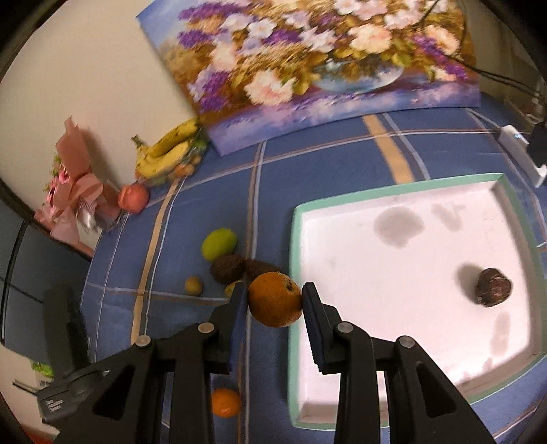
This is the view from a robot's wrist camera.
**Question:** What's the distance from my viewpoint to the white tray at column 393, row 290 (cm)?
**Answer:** 17.5 cm

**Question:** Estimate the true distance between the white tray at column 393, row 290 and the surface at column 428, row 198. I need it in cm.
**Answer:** 11.8 cm

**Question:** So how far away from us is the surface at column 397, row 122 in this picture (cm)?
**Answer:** 27.0 cm

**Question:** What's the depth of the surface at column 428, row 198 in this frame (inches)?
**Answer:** 7.6 in

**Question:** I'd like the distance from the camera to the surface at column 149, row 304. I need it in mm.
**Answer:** 300 mm

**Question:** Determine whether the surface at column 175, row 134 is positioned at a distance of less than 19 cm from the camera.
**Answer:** No

